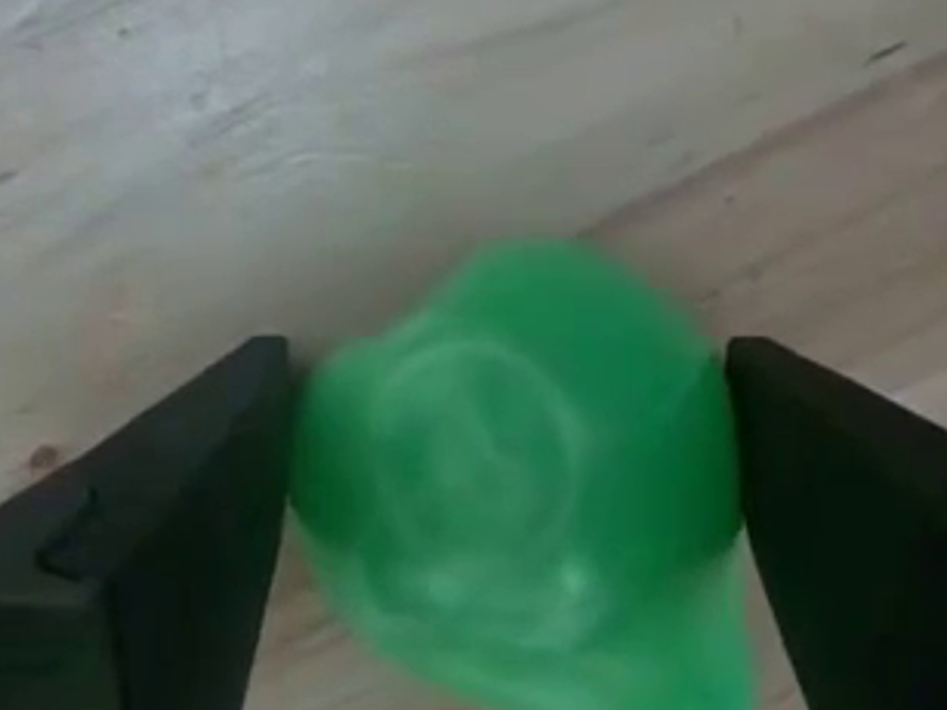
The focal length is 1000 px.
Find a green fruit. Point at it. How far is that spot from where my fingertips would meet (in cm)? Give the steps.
Where the fingertips would meet: at (525, 385), depth ≈ 11.0 cm
Green fruit: at (516, 486), depth ≈ 8.7 cm
Ahead = object depth − fingertip depth = 8.7 − 11.0 = -2.3 cm
Right of the fingertips ≈ -0.3 cm
Down from the fingertips ≈ 0.5 cm
Straight-line distance = √(ahead² + right² + down²) = √((-2.3)² + (-0.3)² + 0.5²) = 2.4 cm
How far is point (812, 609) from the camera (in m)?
0.086
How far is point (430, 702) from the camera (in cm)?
10.8
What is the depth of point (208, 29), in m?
0.107
